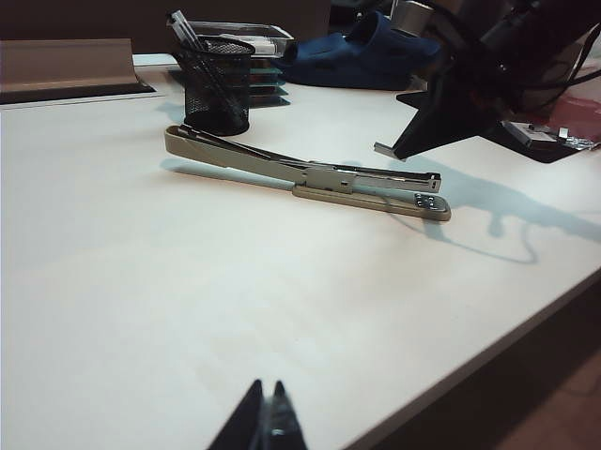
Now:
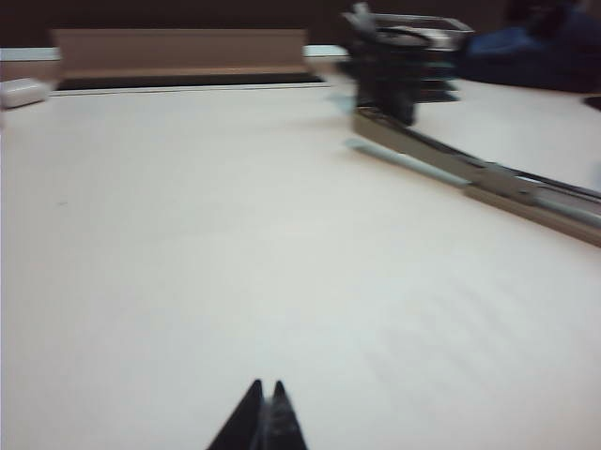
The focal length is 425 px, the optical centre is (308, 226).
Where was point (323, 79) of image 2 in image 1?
[153, 88]
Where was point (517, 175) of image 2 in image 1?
[336, 169]
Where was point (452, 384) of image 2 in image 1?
[283, 374]
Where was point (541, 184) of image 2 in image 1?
[357, 173]
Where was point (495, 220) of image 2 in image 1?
[322, 214]
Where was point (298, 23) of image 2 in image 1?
[120, 32]
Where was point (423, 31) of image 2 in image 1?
[249, 39]
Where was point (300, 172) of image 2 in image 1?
[128, 189]
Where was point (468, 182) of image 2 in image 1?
[294, 183]
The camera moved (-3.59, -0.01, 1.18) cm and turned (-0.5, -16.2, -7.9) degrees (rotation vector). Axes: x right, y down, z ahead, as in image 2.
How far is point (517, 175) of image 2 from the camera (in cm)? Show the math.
Same point in image 1: (336, 169)
Lens distortion: small
With the camera's turn undone = (336, 169) rotated by (0.5, 16.2, 7.9) degrees = (471, 175)
Disparity in x = 471 - 517 = -46 px
Pixels from centre = 471 - 308 = 163 px
Depth = (focal length · move right - pixels from centre · move ahead) / disparity = (425 · (-3.59) - 163 · 1.18) / (-46) = (-1525.75 - 192.34) / (-46) = -1718.09 / (-46) = 37.3 cm
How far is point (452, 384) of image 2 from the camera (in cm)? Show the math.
Same point in image 1: (283, 374)
Lens distortion: small
With the camera's turn undone = (283, 374) rotated by (0.5, 16.2, 7.9) degrees = (384, 376)
Disparity in x = 384 - 452 = -68 px
Pixels from centre = 384 - 308 = 76 px
Depth = (focal length · move right - pixels from centre · move ahead) / disparity = (425 · (-3.59) - 76 · 1.18) / (-68) = (-1525.75 - 89.68) / (-68) = -1615.43 / (-68) = 23.8 cm
